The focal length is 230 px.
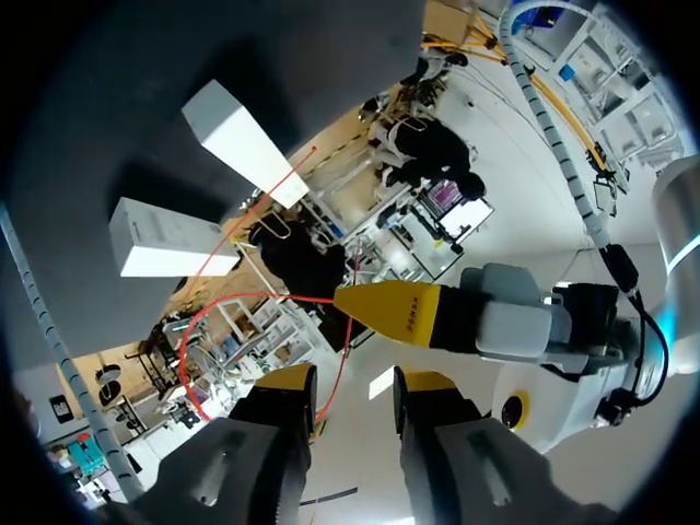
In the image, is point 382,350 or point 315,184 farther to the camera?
point 382,350

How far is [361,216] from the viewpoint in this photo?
4773 mm

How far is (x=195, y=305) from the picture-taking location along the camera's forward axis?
2288 mm

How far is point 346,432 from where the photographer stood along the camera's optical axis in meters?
2.752

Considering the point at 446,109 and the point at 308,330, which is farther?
the point at 308,330

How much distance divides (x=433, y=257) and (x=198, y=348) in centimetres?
561.3

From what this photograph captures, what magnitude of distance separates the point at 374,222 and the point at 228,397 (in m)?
3.178

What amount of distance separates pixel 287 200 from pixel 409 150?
58.57 inches

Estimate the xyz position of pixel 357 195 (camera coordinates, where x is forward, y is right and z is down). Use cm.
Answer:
(363.2, 1.8, -117.5)

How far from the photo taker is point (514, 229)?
3.111 meters

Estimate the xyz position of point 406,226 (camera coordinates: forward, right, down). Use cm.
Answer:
(587.4, 131.5, -105.8)

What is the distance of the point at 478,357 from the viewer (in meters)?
2.292

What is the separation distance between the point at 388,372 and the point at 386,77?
13.527ft

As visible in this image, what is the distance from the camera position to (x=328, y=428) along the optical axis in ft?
10.443

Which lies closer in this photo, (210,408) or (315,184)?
(315,184)

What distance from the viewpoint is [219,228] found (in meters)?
0.463

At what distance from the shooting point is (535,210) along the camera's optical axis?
2.340 meters
